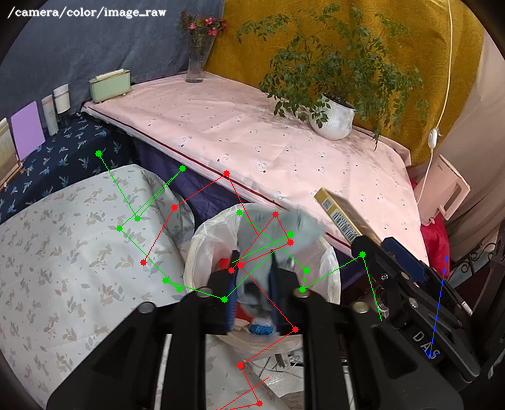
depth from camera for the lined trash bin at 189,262 260 millimeters
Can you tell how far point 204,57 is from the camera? 804 millimeters
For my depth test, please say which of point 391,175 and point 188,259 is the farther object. point 391,175
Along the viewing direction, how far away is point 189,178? 678 millimeters
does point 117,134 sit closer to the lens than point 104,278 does no
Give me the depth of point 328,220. 342 millimeters
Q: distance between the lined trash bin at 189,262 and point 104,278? 145 millimeters
